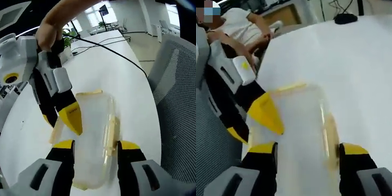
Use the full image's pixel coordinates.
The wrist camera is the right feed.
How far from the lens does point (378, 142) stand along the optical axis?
0.440ft

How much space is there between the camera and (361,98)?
18.4cm

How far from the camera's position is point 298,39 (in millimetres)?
389

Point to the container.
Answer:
(302,140)

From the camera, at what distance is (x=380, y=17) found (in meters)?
0.302

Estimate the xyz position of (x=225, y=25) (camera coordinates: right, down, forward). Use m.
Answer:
(-0.541, -0.531, 0.615)

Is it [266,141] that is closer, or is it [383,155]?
[383,155]

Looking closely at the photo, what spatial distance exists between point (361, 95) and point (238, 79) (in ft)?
0.655

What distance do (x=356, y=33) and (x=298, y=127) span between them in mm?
338

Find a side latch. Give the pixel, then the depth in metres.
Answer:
[331, 134], 0.177 metres

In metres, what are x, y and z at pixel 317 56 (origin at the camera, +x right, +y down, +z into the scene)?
(0.062, -0.111, 0.292)

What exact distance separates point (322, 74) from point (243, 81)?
190mm

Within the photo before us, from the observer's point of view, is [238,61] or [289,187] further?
[289,187]

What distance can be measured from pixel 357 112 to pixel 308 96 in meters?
0.104

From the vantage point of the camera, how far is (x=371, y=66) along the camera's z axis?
0.208 meters

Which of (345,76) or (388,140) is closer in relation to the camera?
(388,140)

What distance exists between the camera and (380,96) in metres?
0.169

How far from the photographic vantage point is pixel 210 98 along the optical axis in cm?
13.8

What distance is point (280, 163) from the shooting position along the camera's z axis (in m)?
0.186

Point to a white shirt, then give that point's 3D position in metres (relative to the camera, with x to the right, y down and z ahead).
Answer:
[236,21], at (-0.462, -0.572, 0.658)
